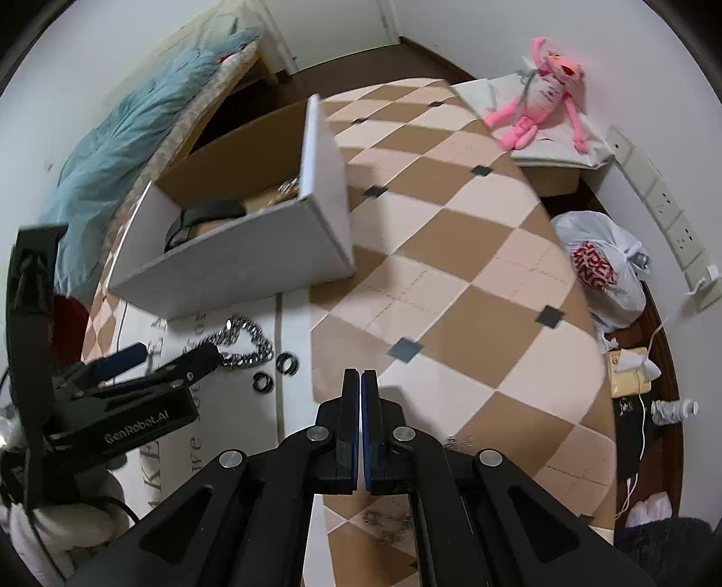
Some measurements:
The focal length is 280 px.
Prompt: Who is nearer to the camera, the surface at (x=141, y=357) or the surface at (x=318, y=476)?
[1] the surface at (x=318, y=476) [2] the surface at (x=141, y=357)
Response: [1]

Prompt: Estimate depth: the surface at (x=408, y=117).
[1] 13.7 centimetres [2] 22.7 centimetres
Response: [2]

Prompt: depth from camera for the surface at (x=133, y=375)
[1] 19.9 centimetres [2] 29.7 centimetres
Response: [1]

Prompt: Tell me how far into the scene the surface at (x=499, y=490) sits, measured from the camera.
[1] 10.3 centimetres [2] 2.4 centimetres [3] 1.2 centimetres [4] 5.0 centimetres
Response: [4]

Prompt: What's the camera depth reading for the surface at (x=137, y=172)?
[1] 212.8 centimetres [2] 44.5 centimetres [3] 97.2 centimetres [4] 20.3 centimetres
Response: [2]

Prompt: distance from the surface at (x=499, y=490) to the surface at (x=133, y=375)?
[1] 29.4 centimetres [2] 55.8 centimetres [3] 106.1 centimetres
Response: [1]

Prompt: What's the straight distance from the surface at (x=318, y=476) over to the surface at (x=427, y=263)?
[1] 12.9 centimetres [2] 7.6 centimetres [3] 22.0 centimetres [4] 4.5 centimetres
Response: [1]

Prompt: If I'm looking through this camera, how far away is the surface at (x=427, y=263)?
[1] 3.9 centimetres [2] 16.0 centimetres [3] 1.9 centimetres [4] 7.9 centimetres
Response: [2]

